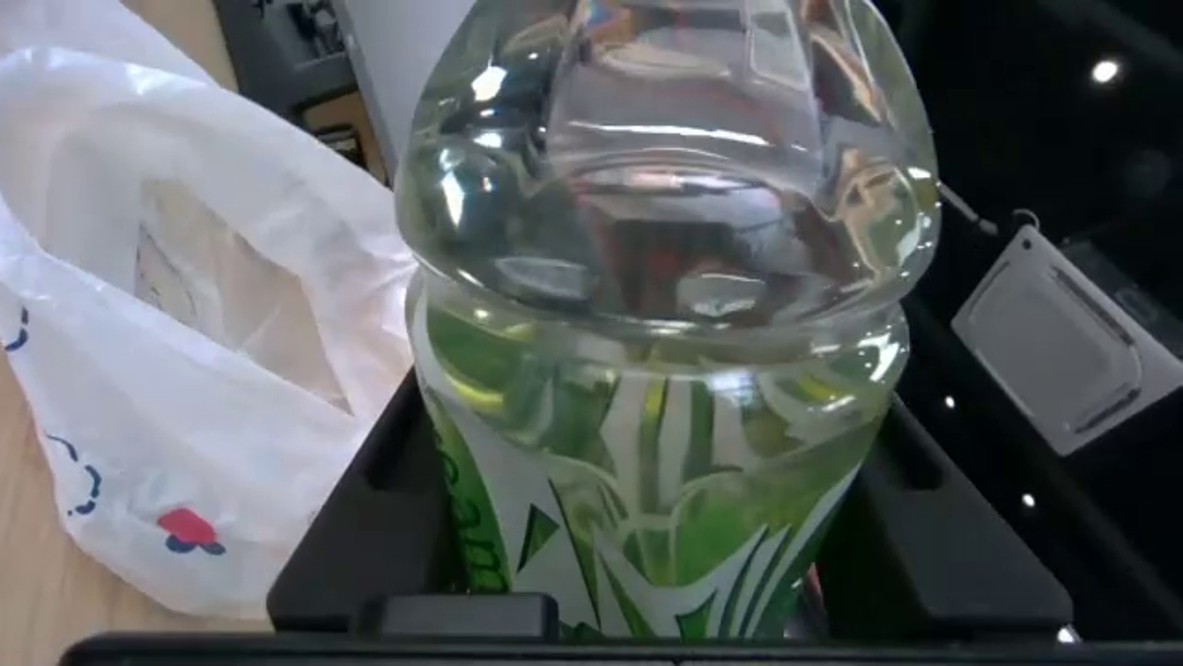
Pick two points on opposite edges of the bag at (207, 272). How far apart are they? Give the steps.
Actual size ≈ 22.6 cm
Edges: (207, 82), (207, 613)
Size in the image = 613 − 82 = 531 px
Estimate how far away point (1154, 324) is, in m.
2.049
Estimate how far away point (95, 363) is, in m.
0.183
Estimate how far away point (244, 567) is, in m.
0.229
